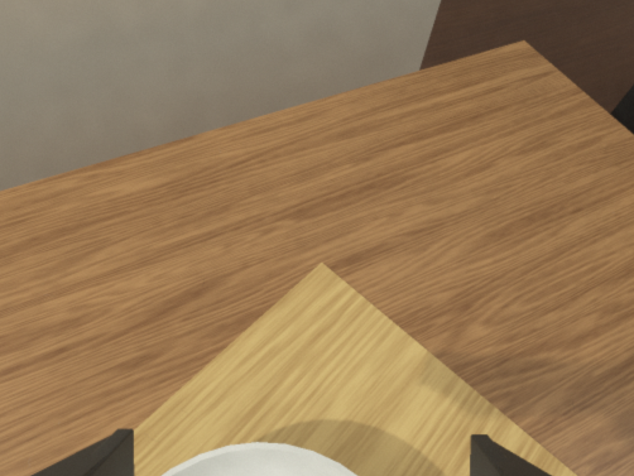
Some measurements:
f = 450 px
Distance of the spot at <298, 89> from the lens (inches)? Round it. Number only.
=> 26
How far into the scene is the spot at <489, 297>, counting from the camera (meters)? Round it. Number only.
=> 0.34
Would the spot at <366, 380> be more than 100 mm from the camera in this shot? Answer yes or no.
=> yes
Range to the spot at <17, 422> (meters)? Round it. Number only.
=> 0.27
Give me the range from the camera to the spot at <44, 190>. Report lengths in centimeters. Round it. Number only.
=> 37
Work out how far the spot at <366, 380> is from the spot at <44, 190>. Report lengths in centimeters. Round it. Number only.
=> 29
